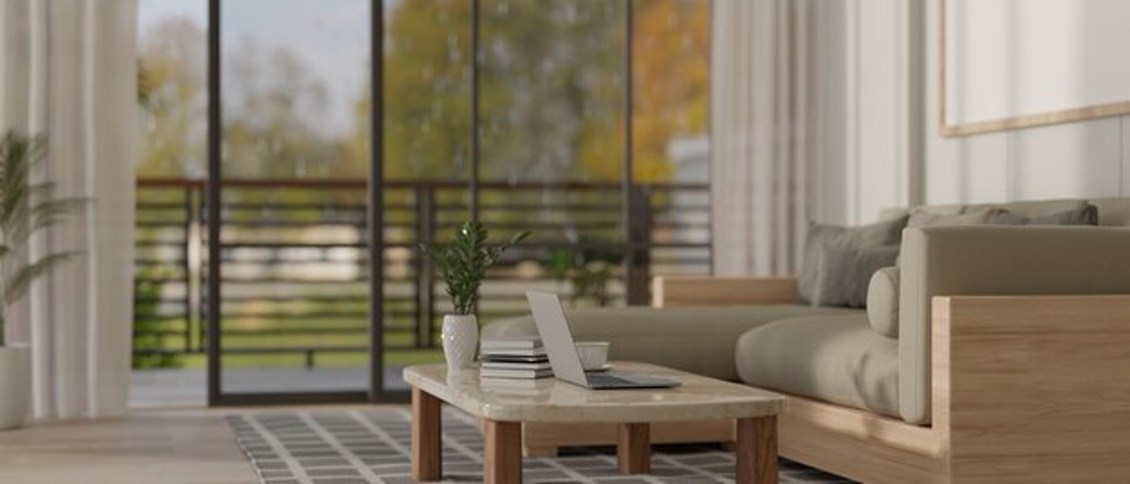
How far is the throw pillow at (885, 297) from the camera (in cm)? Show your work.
Edges: (884, 267), (883, 335)
Actual size ≈ 18.3 cm
Size in pixels = sqrt((884 - 883)^2 + (335 - 267)^2) = 68 px
Focal length ≈ 1760 px
Depth = focal length * actual size / size in pixels = 1760 * 18.3 / 68 = 473.6 cm
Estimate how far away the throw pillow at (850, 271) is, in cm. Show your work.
Edges: (814, 305), (898, 244)
Actual size ≈ 36.7 cm
Size in pixels = sqrt((898 - 814)^2 + (305 - 244)^2) = 104 px
Depth = focal length * actual size / size in pixels = 1760 * 36.7 / 104 = 621.1 cm
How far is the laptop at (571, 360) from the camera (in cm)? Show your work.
Edges: (529, 290), (665, 388)
Actual size ≈ 43.1 cm
Size in pixels = sqrt((665 - 529)^2 + (388 - 290)^2) = 168 px
Depth = focal length * actual size / size in pixels = 1760 * 43.1 / 168 = 451.5 cm
